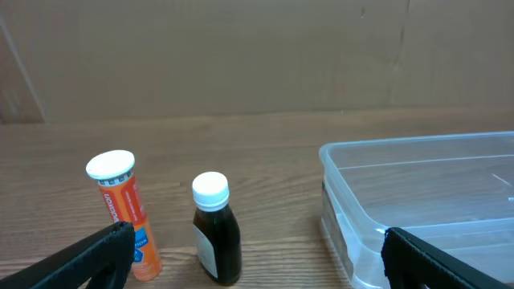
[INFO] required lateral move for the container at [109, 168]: left
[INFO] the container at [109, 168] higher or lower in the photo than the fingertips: higher
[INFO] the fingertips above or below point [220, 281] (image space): above
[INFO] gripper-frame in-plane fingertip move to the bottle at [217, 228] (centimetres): left: 3.4, down: 8.8
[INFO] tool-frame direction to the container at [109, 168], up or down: down
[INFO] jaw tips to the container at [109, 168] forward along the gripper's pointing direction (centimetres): 9.7
